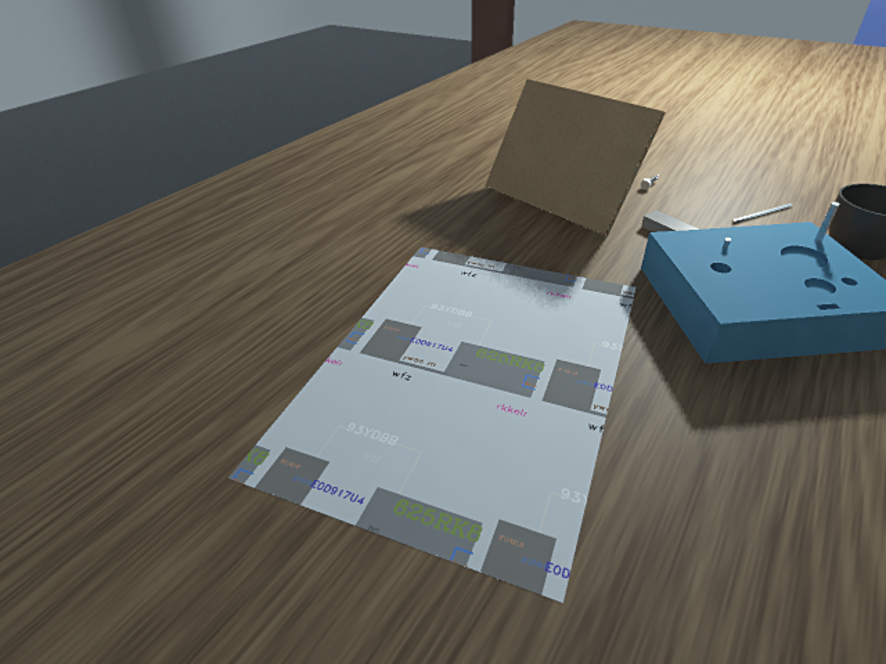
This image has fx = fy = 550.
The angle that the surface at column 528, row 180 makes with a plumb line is 31 deg.
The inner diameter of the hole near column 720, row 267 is 16 millimeters.
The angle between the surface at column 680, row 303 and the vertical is 0 deg.
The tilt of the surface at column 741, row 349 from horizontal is 90 deg.
